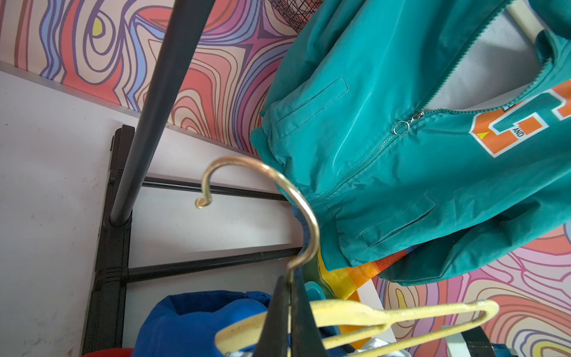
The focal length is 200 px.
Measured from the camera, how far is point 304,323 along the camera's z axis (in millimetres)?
66

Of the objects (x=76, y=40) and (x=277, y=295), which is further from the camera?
(x=76, y=40)

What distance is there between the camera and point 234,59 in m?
0.472

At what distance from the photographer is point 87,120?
39.4 cm

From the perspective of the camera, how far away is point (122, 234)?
1.001ft

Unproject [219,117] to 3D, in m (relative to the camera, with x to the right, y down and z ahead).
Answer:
(-0.195, -0.157, 0.576)

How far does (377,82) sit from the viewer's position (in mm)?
276

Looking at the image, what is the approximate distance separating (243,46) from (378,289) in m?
0.902

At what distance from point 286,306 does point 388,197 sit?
315 millimetres

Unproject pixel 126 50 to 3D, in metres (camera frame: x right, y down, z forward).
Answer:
(-0.323, -0.237, 0.402)

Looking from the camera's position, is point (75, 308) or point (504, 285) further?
point (504, 285)

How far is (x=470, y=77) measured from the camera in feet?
0.836

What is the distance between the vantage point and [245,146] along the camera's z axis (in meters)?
0.683

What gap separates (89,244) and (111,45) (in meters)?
0.351

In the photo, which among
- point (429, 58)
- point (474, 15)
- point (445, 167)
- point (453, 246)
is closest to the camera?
point (474, 15)

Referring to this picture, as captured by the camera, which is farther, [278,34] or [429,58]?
[278,34]

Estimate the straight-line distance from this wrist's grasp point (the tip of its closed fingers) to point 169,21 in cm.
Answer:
17.8

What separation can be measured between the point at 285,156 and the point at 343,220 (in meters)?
0.155

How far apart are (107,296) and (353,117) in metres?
0.397

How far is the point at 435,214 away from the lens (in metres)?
0.276

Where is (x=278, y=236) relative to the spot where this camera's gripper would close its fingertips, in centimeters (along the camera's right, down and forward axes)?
(-2.2, 10.9, 46.9)

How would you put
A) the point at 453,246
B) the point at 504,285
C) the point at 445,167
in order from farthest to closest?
the point at 504,285
the point at 445,167
the point at 453,246

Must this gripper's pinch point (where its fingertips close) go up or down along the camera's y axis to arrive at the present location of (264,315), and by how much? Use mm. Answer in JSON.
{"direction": "down", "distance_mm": 22}

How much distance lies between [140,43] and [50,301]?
424 millimetres

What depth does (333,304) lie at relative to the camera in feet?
0.364

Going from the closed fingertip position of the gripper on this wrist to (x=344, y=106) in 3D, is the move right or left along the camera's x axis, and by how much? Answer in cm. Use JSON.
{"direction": "right", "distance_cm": 7.8}

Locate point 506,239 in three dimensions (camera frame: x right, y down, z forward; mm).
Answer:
(268, 73, 243)
